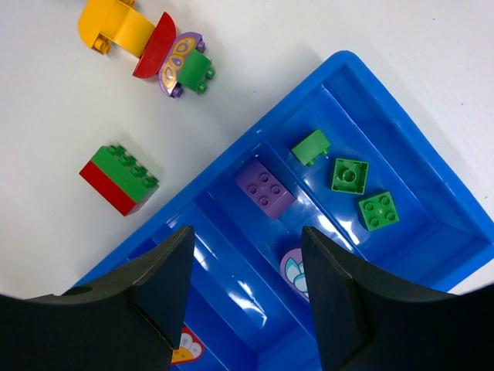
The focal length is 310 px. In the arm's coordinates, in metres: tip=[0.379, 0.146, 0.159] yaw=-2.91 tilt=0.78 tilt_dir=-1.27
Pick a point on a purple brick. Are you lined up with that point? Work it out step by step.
Purple brick: at (265, 189)
Going straight down, the gripper lands at: (258, 198)
Offset right in the image ≈ 0.006 m
Offset up in the image ≈ 0.009 m
Image right, in the arm's axes = (cos(yaw), sin(yaw)) = (cos(-2.91), sin(-2.91)) = (-0.973, -0.230)
Image up, in the arm's axes = (-sin(yaw), cos(yaw)) = (0.230, -0.973)
Move = offset right * image right + offset up * image up = 0.006 * (-0.973, -0.230) + 0.009 * (0.230, -0.973) = (-0.004, -0.010) m
Target = tip + move = (0.379, 0.146) + (-0.004, -0.010) = (0.375, 0.136) m
Length of the move = sqrt((-0.004)^2 + (-0.010)^2) = 0.011 m
Lined up (within 0.02 m)? 0.011 < 0.02, so yes
